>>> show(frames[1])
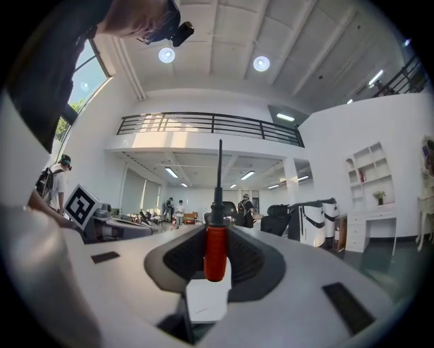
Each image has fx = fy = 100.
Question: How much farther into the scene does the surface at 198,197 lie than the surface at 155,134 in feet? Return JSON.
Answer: {"estimate_ft": 12.2}

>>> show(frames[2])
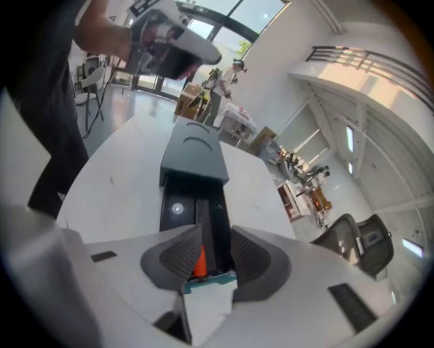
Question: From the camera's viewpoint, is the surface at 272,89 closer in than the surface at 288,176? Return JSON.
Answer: {"estimate": true}

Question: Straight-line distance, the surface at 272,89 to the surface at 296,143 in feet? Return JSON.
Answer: {"estimate_ft": 8.5}

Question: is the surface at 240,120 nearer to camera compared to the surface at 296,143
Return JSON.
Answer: {"estimate": true}

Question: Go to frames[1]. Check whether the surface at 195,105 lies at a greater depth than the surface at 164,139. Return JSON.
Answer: {"estimate": true}

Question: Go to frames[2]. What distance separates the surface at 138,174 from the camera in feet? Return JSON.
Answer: {"estimate_ft": 0.7}

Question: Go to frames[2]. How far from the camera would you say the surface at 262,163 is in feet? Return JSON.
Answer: {"estimate_ft": 2.0}

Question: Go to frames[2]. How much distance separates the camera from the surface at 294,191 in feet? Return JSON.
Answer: {"estimate_ft": 4.8}

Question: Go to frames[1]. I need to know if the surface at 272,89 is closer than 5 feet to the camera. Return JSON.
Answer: {"estimate": false}

